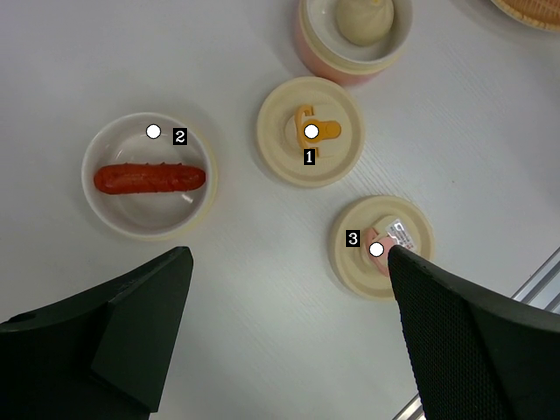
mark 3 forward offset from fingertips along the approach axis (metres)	0.122
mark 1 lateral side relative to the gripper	right
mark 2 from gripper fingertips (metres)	0.238
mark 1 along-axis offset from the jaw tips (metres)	0.208
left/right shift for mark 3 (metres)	right 0.096
